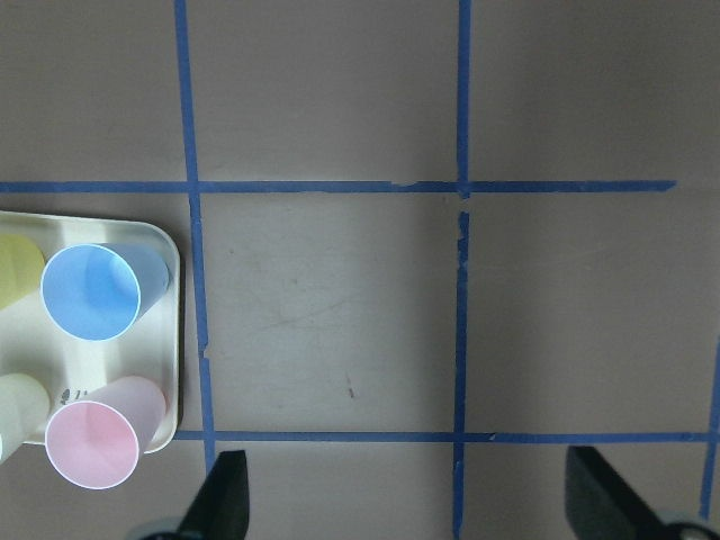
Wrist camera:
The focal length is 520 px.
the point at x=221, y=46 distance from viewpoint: 17 in
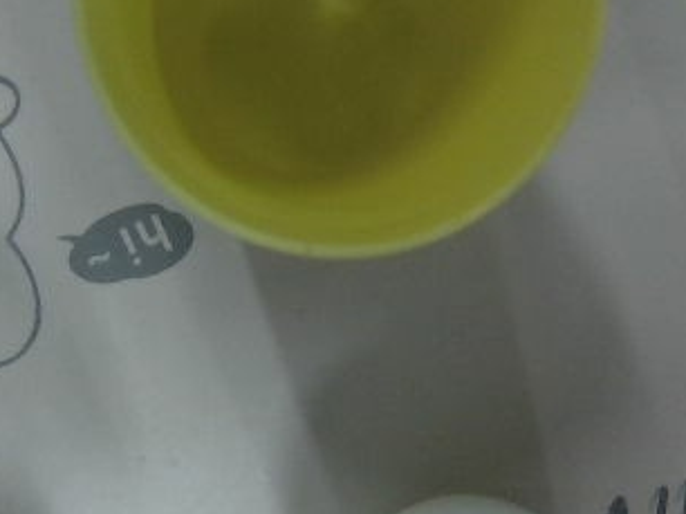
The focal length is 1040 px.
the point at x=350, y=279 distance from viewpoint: 9 in
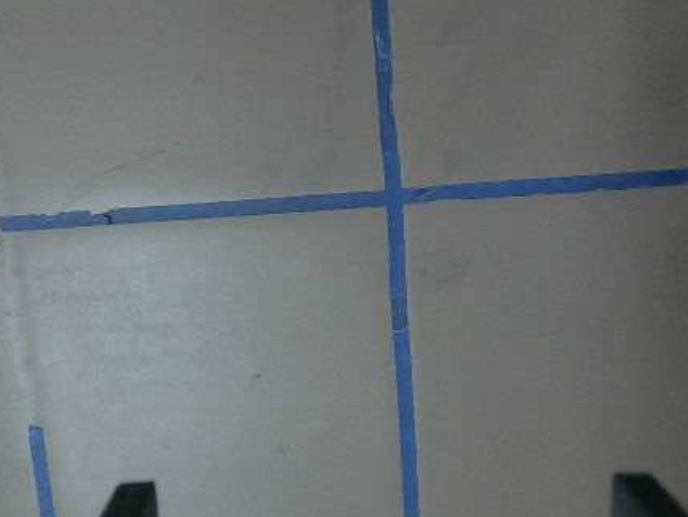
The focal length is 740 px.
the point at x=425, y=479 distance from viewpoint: 19 in
